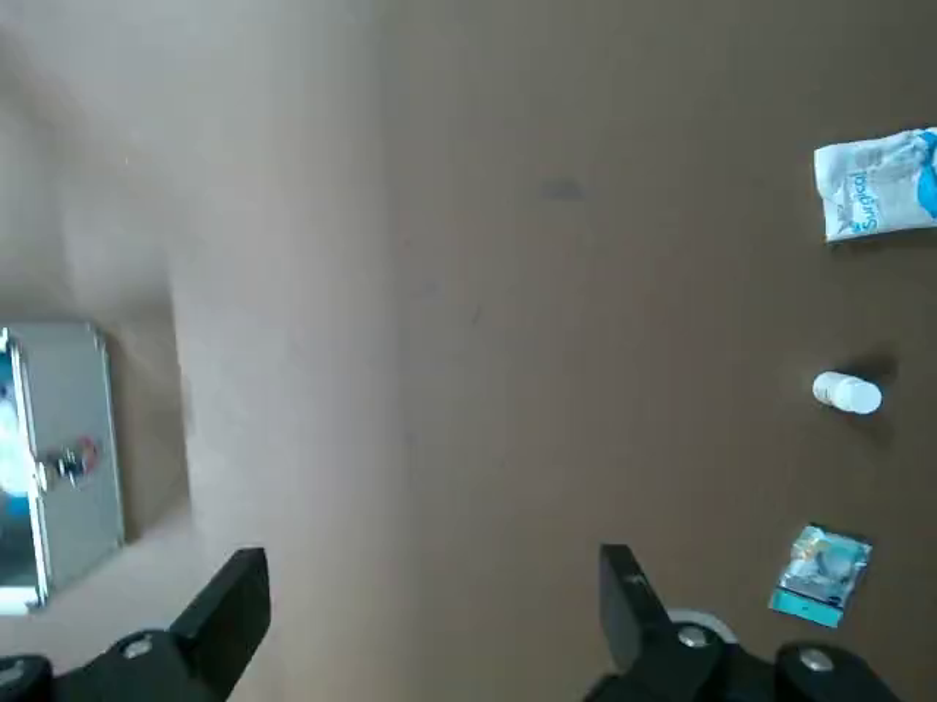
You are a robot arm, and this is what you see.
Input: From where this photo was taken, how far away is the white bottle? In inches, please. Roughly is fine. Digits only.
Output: 21
